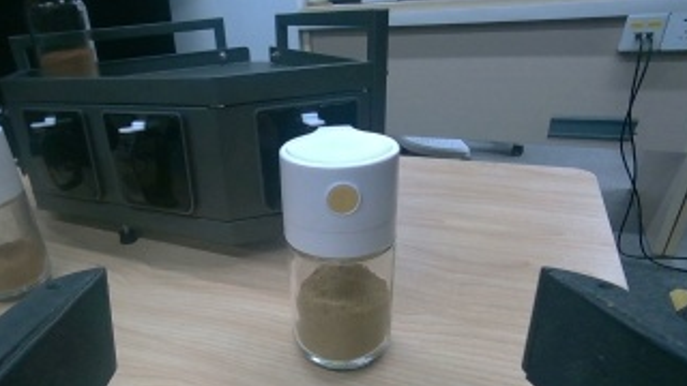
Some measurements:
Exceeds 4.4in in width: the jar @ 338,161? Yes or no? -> no
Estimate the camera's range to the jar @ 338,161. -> 22.6cm
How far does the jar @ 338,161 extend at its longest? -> 14.1cm
